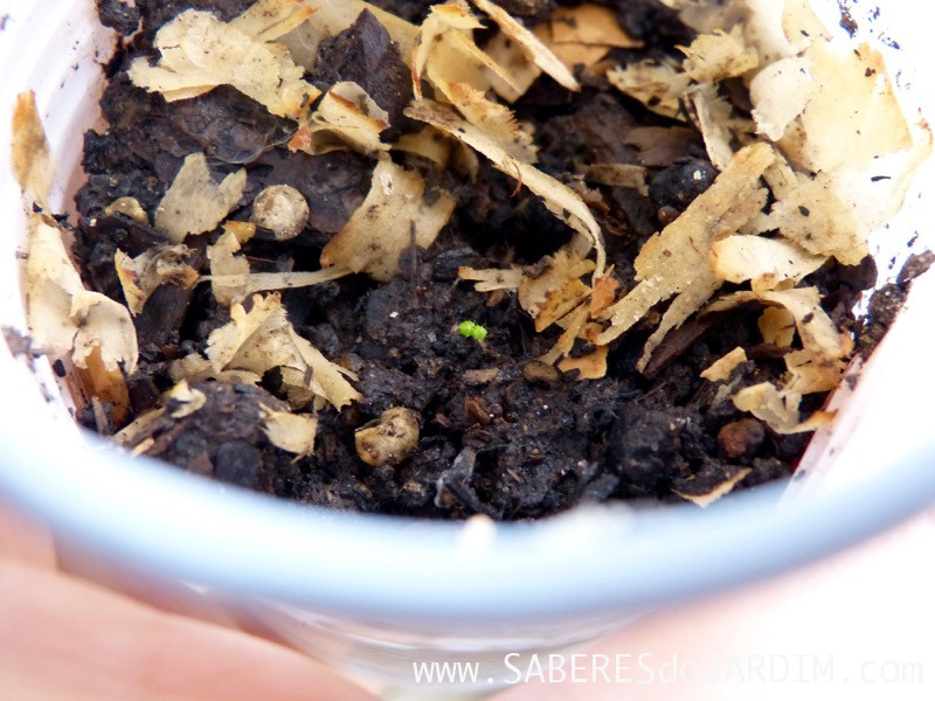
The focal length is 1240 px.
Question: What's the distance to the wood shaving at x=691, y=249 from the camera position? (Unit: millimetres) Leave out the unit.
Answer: 88

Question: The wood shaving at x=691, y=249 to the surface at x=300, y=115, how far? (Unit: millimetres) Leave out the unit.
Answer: 30

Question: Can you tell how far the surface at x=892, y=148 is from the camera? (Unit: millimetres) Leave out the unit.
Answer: 87

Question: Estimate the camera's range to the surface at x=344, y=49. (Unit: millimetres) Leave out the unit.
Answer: 92

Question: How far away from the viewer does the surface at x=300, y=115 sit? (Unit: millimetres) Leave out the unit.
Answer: 90

